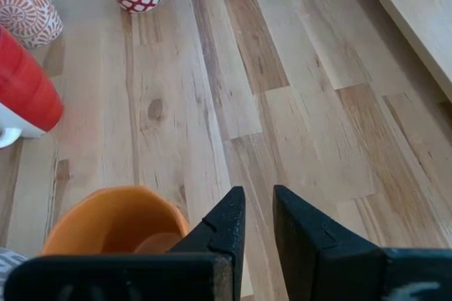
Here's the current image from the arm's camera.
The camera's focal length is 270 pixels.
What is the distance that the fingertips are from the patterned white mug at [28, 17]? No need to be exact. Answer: approximately 16 inches
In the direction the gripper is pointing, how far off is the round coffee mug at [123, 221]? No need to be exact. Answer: approximately 3 inches
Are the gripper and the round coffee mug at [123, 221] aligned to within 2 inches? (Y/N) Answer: N
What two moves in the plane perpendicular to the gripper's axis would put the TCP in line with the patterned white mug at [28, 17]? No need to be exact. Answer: left: 10 inches, up: 4 inches
